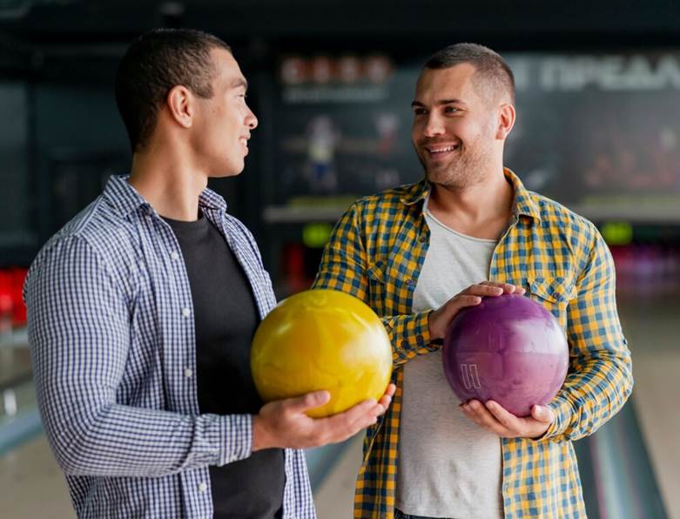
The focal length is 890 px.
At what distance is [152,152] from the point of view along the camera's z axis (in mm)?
1524

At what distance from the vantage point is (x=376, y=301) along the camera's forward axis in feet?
6.13

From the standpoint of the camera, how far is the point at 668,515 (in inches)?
144

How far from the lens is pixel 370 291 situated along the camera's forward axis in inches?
73.9

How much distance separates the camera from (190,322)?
1.43m

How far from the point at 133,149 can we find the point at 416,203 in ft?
2.05

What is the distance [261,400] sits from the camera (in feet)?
4.94

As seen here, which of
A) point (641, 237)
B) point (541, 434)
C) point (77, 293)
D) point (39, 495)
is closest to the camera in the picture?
point (77, 293)

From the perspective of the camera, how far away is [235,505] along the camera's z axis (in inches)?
57.2

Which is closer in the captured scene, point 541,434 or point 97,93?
point 541,434

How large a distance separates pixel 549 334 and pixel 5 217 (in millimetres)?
8810

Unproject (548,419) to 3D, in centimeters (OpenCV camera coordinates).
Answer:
(38, 29, 161)

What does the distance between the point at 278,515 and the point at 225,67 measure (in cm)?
78

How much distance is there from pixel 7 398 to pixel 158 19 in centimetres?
396

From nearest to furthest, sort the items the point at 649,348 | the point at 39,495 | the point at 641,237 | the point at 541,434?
1. the point at 541,434
2. the point at 39,495
3. the point at 649,348
4. the point at 641,237

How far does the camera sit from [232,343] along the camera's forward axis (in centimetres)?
151

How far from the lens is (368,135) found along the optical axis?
905 cm

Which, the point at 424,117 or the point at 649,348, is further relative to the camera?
the point at 649,348

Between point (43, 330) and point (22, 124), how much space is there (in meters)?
9.01

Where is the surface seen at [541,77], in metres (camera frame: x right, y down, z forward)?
(2.00, -1.82, 8.86)

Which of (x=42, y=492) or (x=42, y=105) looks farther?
(x=42, y=105)

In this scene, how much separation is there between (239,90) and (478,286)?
557 millimetres

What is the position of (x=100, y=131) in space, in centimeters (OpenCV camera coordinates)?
(-256, -137, 952)
